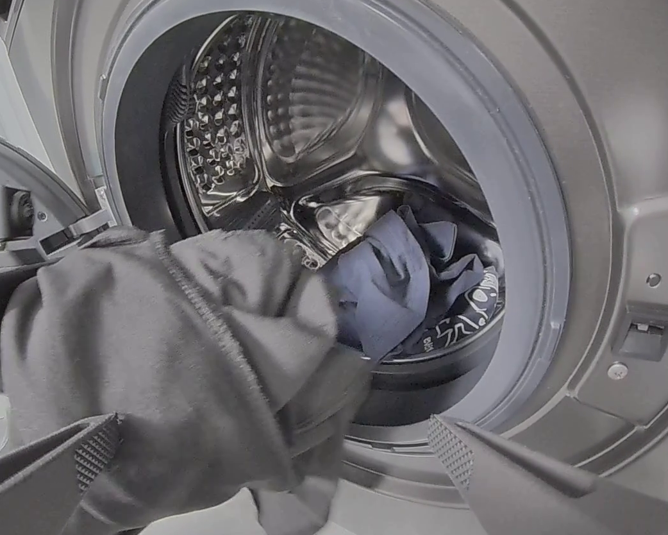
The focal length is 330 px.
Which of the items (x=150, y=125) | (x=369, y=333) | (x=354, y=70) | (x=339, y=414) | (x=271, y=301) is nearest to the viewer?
(x=271, y=301)

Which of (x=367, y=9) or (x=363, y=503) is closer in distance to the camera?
(x=367, y=9)

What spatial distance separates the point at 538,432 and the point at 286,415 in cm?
13.1

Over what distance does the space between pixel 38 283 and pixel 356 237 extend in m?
0.477

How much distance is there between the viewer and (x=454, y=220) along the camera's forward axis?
1.403 ft

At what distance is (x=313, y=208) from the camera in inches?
21.90

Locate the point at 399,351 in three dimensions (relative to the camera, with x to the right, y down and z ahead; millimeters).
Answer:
(62, 78, 308)

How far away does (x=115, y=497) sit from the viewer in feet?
0.272

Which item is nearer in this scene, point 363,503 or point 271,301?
point 271,301

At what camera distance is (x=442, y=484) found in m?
0.229

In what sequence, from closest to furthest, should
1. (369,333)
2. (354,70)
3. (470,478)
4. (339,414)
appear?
(470,478)
(339,414)
(369,333)
(354,70)

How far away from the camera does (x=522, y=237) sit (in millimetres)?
108

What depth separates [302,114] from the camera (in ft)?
1.519

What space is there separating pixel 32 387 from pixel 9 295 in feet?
0.137

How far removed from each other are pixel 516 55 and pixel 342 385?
14.3 cm

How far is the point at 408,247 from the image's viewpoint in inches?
15.00

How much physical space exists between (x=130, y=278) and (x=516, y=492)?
0.134 metres

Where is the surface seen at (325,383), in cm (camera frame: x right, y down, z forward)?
(-0.3, 5.1, 14.5)

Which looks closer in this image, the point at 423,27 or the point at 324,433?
the point at 423,27

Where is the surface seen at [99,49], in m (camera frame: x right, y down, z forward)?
(-0.152, -0.150, 0.161)

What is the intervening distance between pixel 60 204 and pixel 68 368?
247 mm

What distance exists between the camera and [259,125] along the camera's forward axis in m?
0.512

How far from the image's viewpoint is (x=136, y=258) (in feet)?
0.369
